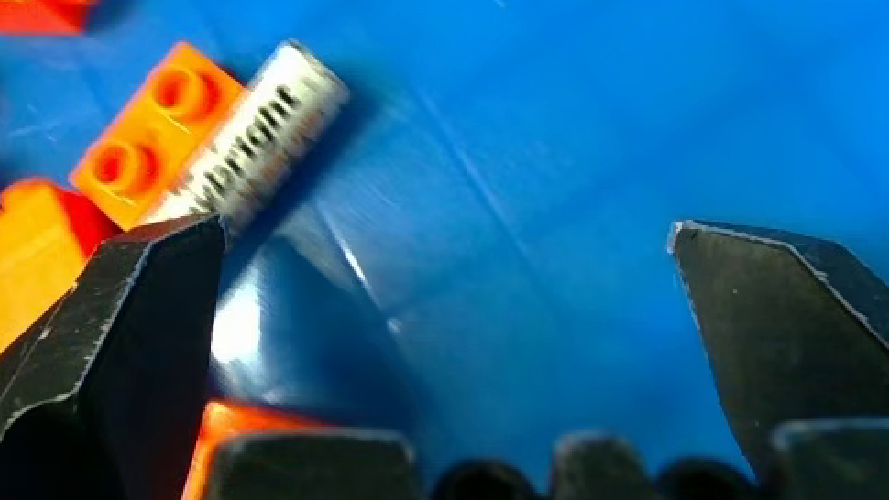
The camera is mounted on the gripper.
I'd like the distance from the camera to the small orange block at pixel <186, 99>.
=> Around 114 millimeters.
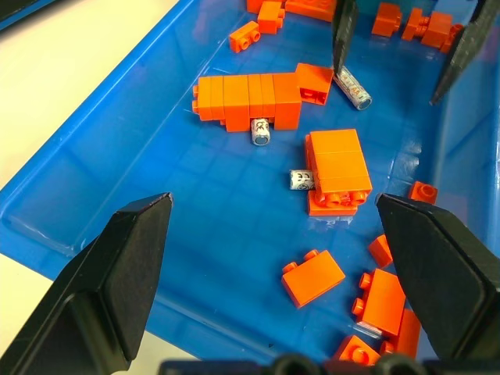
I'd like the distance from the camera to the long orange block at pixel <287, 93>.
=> Around 210 millimeters.
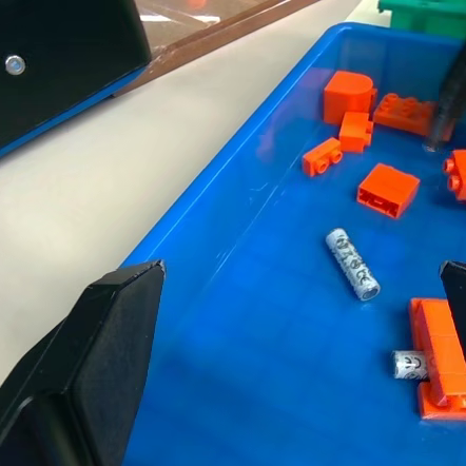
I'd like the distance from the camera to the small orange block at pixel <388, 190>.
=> Around 257 millimeters.
